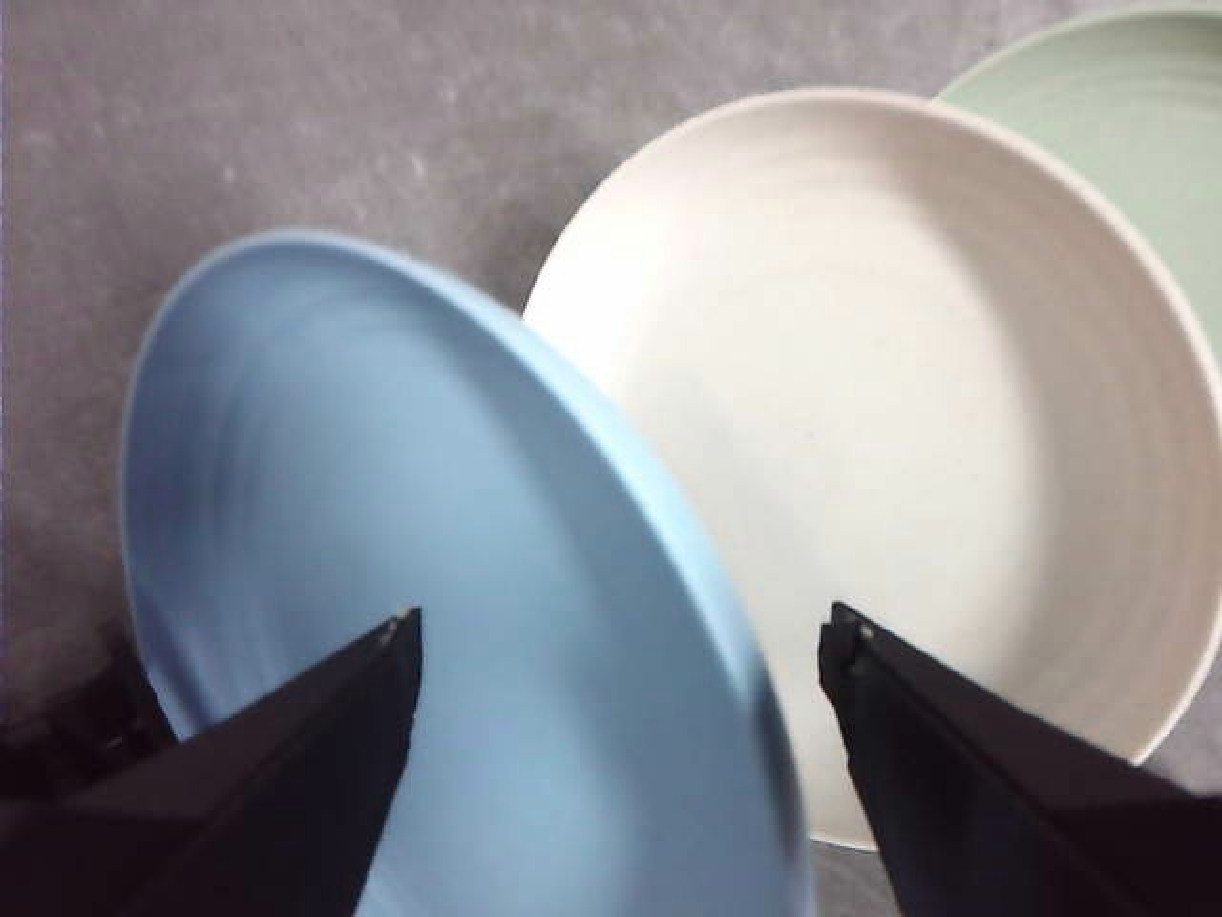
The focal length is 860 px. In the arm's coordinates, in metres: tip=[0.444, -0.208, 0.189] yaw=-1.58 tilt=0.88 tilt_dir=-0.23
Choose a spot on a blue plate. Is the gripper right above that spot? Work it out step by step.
Blue plate: pixel (478, 631)
Going straight down, the gripper lands at: (573, 692)
Error right in the picture ≈ -0.017 m
Error up in the picture ≈ 0.017 m
Picture right, in the arm's axes = (cos(yaw), sin(yaw)) = (cos(-1.58), sin(-1.58)) = (-0.009, -1.000)
Picture up, in the arm's axes = (-sin(yaw), cos(yaw)) = (1.000, -0.009)
Move = error right * picture right + error up * picture up = -0.017 * (-0.009, -1.000) + 0.017 * (1.000, -0.009) = (0.017, 0.017) m
New position = tip + move = (0.444, -0.208) + (0.017, 0.017) = (0.461, -0.191) m
Length of the move = sqrt(0.017^2 + 0.017^2) = 0.024 m
Lined up (within 0.02 m)? 0.024 >= 0.02, so no
